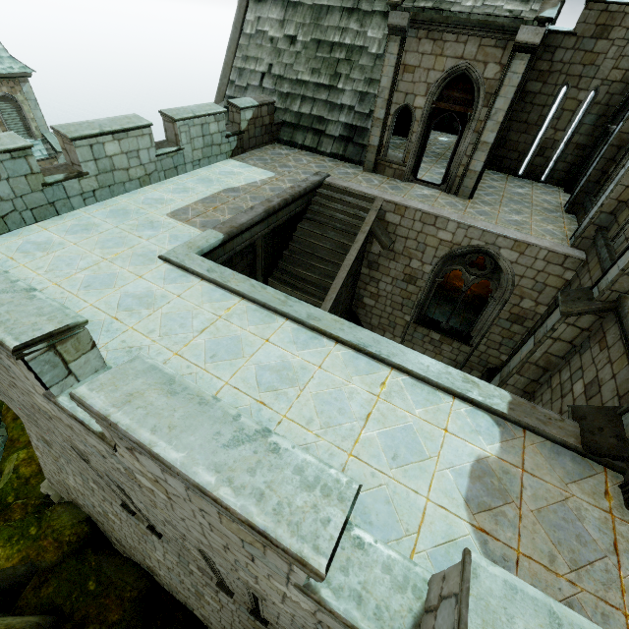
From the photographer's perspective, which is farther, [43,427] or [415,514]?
[43,427]

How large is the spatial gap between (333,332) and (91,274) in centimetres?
509

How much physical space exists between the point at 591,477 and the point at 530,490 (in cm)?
102

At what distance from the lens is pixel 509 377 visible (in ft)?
28.9

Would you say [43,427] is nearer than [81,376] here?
No

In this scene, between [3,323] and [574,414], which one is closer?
[3,323]

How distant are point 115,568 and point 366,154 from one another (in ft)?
57.3

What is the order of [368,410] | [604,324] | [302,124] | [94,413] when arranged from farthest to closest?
[302,124] → [604,324] → [368,410] → [94,413]

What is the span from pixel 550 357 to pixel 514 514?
5.53 m

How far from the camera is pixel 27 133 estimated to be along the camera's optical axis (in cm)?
2964

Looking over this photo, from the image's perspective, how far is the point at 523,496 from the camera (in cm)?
407

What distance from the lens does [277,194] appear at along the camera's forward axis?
33.3 ft

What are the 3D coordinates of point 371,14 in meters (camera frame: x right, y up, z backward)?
(2.28, 12.13, -12.70)

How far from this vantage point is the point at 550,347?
7.81m

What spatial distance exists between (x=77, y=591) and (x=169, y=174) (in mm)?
13705

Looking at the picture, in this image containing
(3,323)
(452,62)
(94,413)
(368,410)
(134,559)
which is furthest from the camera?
(134,559)

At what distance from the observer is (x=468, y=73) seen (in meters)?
9.89

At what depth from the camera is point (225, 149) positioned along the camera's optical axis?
12.1 metres

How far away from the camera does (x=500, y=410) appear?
16.1 feet

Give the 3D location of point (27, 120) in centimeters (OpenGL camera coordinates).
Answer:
(-2671, 1803, -2922)

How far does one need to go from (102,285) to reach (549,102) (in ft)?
55.9

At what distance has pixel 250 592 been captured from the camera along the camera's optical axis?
17.7 ft

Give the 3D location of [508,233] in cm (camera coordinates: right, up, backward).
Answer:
(609, 254, -987)
